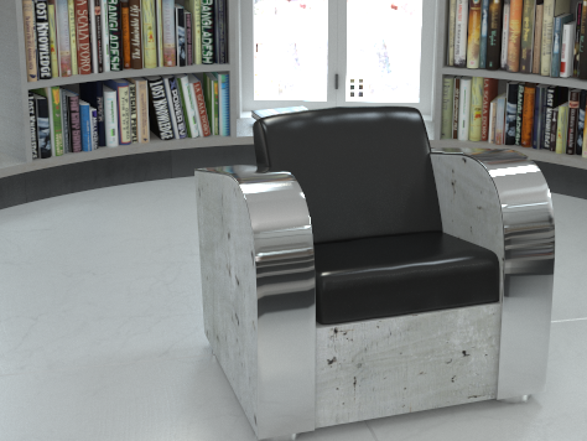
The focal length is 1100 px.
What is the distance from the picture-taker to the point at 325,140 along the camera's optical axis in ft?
10.5

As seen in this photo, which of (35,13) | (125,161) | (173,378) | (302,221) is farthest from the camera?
(125,161)

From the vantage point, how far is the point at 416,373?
289cm

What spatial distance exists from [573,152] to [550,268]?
197cm

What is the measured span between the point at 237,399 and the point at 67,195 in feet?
6.50

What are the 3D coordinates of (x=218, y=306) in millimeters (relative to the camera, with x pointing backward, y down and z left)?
(-3132, 242, 210)

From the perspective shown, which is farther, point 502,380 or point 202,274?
point 202,274

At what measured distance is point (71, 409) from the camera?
3021 mm

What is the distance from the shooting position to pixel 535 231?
113 inches

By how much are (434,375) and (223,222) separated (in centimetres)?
69

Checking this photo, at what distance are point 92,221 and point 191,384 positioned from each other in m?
1.48

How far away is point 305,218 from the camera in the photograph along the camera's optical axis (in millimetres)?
2695

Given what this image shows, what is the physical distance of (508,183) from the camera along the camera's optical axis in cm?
287

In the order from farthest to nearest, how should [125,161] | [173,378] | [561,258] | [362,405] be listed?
[125,161]
[561,258]
[173,378]
[362,405]

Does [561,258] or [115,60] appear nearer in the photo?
[561,258]

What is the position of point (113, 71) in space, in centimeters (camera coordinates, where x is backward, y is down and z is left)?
(-476, -65, 78)

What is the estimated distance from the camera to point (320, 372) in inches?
110

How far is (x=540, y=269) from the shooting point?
2.89m

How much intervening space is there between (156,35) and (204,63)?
25 centimetres

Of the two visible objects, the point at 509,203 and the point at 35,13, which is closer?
the point at 509,203

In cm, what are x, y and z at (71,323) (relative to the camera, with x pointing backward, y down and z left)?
(-354, 33, 70)

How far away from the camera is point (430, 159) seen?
3.25 meters

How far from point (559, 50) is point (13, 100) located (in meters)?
2.31
